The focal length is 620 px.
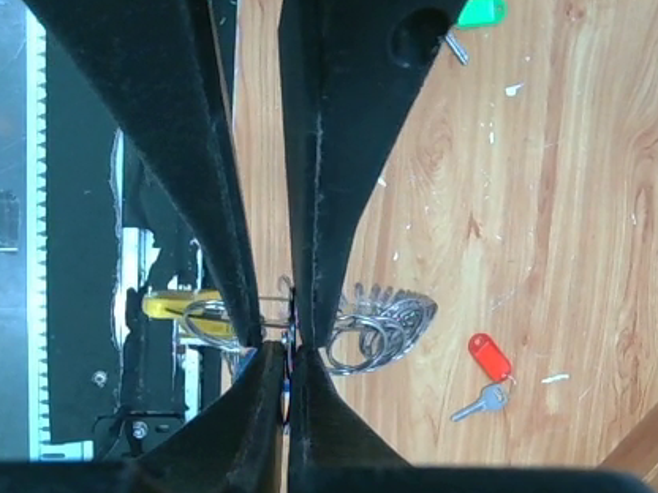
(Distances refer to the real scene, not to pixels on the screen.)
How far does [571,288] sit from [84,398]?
418 mm

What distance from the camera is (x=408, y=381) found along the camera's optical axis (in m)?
0.521

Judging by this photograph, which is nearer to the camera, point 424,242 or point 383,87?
point 383,87

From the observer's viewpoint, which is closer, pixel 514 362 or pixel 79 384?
pixel 79 384

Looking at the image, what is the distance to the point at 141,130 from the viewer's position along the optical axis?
0.286 ft

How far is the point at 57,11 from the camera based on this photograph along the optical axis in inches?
2.71

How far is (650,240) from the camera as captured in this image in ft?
1.806

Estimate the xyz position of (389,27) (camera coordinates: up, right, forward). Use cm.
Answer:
(2.7, 0.8, 7.9)

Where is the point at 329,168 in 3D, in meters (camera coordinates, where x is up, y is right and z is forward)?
(0.012, 0.000, 0.098)

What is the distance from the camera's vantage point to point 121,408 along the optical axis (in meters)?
0.476

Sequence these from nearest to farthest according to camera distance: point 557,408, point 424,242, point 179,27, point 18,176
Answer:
1. point 179,27
2. point 18,176
3. point 424,242
4. point 557,408

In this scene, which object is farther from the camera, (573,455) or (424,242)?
(573,455)

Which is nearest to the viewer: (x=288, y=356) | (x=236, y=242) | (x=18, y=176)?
(x=236, y=242)

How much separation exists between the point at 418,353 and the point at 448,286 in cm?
6.2

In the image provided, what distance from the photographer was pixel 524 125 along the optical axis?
0.518m

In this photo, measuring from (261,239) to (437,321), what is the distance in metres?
0.164

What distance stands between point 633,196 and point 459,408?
24.0 centimetres

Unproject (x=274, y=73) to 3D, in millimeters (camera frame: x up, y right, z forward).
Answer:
(132, -42, 477)

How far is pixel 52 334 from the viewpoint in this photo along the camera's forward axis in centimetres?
46.2

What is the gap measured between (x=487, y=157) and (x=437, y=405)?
0.215m

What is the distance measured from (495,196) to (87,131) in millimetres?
327

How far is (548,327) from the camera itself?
1.772 ft

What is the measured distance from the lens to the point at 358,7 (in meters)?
0.075
